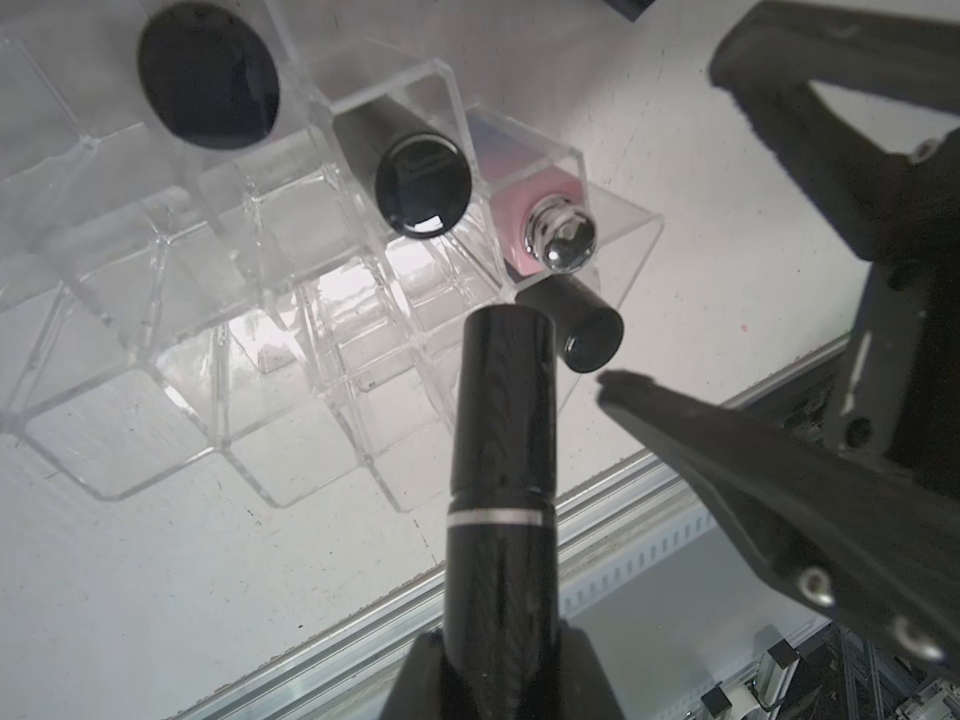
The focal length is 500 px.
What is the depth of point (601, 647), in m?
0.453
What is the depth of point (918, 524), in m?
0.074
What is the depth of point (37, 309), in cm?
15.4
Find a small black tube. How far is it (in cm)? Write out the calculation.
Location: (502, 618)
Edge pixels: (447, 538), (555, 538)
Apparent size = 555 - 447 = 108 px
Physical size ≈ 1.9 cm
Distance = focal length * physical size / apparent size = 500 * 1.9 / 108 = 8.8 cm
